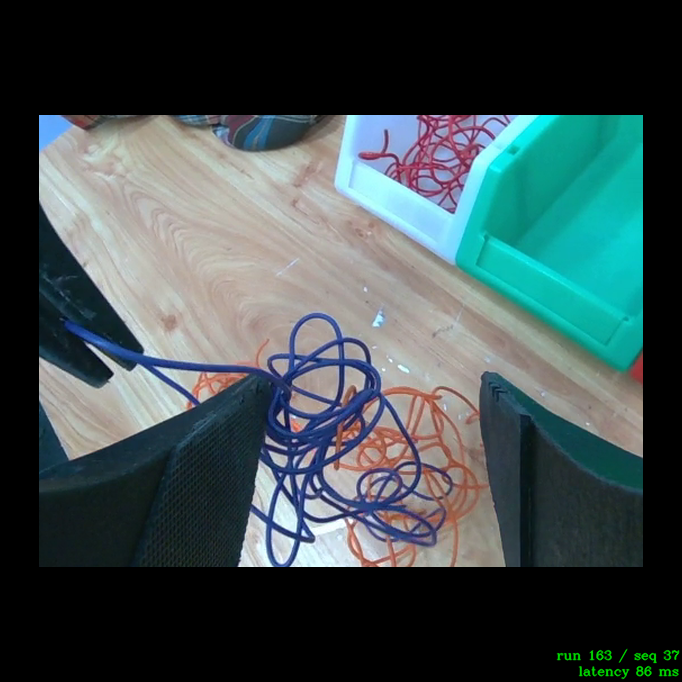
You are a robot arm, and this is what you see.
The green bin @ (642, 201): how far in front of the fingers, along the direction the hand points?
19.5 cm
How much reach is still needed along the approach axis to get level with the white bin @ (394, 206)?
19.5 cm
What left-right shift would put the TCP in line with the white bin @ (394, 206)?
0.6 cm right
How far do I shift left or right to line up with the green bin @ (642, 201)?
17.5 cm right
